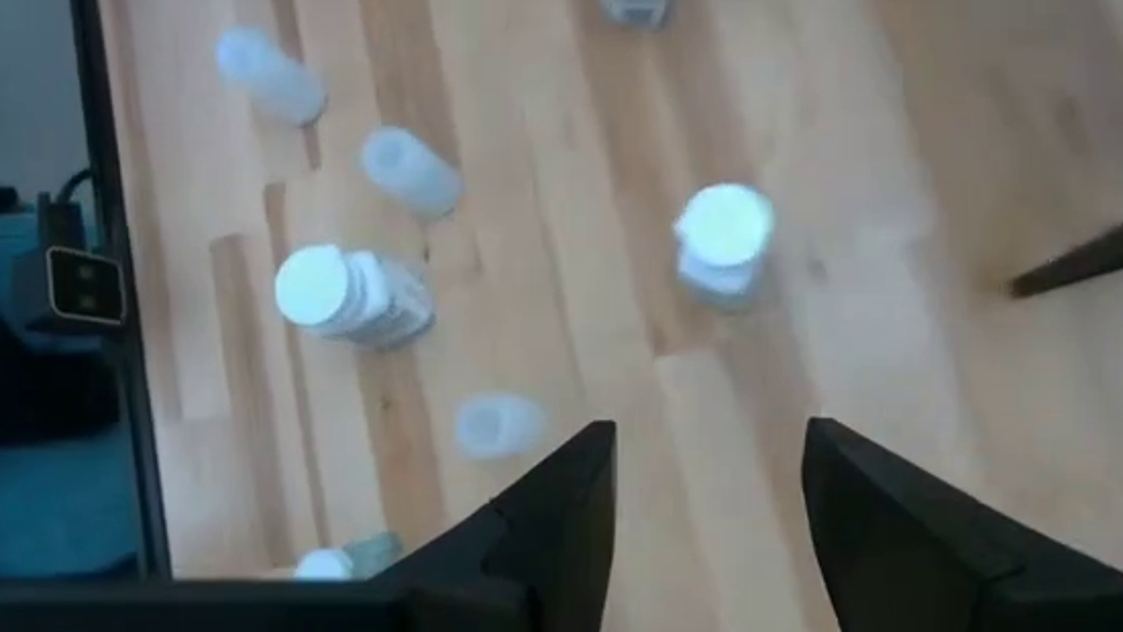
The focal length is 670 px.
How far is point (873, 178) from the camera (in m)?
0.380
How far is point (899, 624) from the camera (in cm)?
7.3
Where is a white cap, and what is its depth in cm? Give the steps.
Position in the image: (726, 223)
Endpoints: (689, 201), (765, 249)
Apparent size = sqrt((765 - 689)**2 + (249 - 201)**2) = 90 px
True size ~ 4.1 cm
Depth = focal length * true size / apparent size = 670 * 4.1 / 90 = 30.5 cm
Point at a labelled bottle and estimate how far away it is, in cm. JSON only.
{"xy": [634, 7], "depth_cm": 38.6}
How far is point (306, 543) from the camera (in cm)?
39.4
